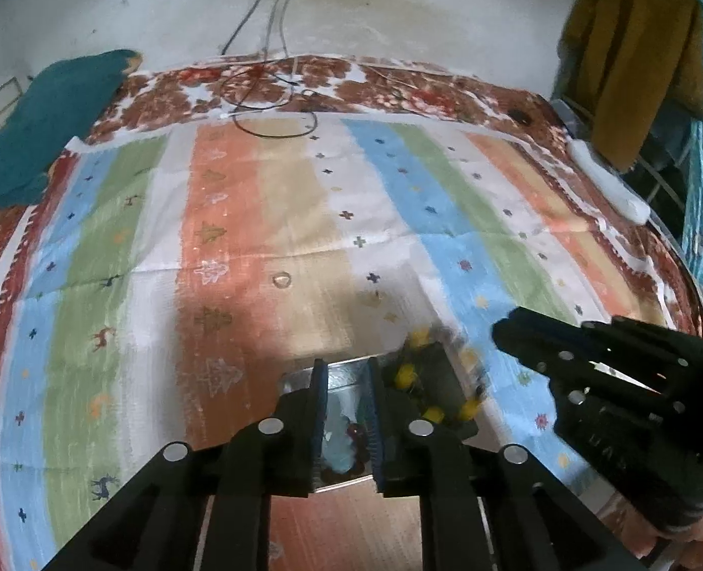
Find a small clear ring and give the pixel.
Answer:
(282, 280)

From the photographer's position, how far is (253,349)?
11.24 inches

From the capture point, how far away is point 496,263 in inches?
16.86

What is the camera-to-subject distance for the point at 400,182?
20.02 inches

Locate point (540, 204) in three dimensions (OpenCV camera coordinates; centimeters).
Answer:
(42.6, -18.5, 58.8)

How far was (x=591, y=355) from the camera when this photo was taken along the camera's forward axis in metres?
0.116

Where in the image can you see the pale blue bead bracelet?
(339, 448)

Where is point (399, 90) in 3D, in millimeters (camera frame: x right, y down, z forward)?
(145, -577, 780)

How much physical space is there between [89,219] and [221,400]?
0.375 meters

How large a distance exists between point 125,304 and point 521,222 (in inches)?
25.12

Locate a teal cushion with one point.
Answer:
(38, 132)

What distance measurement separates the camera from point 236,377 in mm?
262

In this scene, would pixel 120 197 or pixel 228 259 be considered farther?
pixel 120 197

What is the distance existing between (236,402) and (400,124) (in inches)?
27.36

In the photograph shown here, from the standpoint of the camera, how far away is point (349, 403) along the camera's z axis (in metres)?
0.271

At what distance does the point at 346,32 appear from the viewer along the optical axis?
0.732 meters

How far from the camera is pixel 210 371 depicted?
0.258 meters

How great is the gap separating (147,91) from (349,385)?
2.941 feet

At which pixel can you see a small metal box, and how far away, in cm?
(292,381), 21.7 cm

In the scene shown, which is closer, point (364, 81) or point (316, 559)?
point (316, 559)

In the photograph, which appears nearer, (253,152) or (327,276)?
(327,276)
